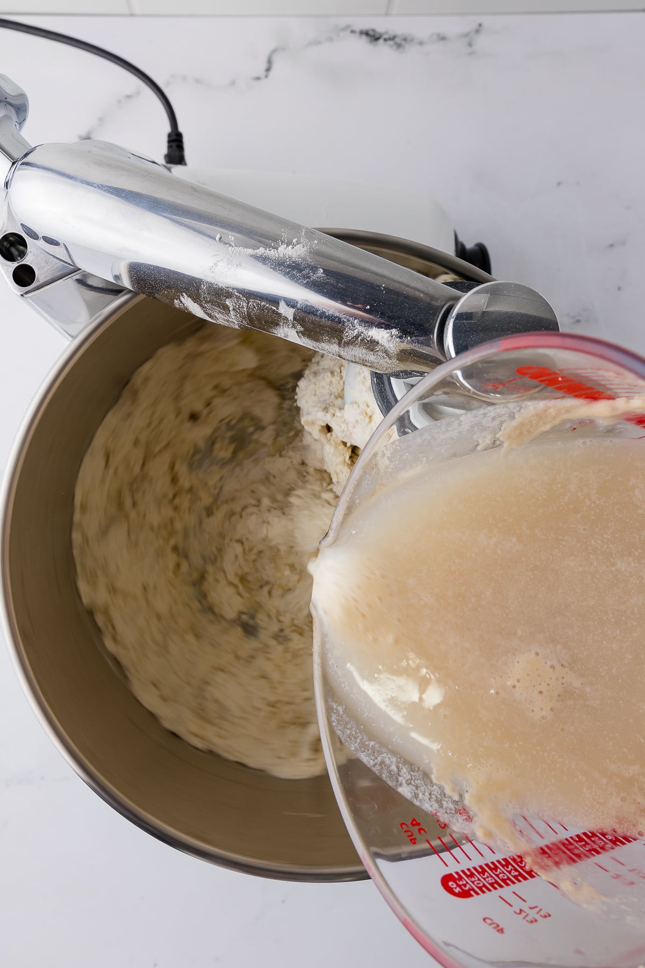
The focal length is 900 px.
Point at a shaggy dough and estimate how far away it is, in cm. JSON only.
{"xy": [216, 538], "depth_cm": 37.5}
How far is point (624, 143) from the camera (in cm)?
41.9
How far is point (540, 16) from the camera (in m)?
0.42
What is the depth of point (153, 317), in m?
0.33
